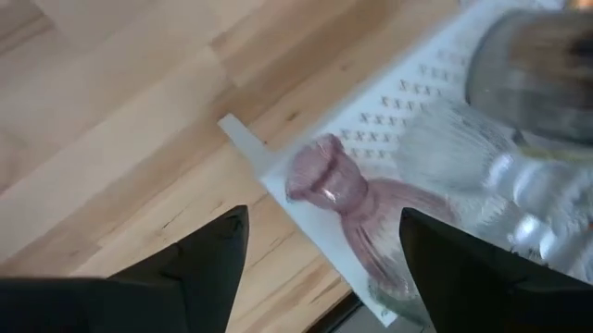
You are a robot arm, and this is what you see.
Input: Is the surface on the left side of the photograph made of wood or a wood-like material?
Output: Yes, it appears to be.
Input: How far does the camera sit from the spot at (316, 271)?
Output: 420mm
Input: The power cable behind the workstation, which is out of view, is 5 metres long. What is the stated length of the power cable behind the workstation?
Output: The power cable is stated to be 5 metres long.
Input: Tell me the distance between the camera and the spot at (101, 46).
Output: 219mm
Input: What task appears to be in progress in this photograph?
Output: The gripper appears to be handling or arranging glass-like items on a white slotted rack or mat.
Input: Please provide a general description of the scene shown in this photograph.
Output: The photograph looks down on a light wooden surface made of joined strips, with a white rack or mat bearing rows of small slots. Several translucent glass-like items rest on it, including a pink one with a flared end and some clear ones. Two dark gripper fingers extend into the view from the bottom edge.
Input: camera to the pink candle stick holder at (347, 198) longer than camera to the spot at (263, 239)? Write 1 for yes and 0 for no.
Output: 0
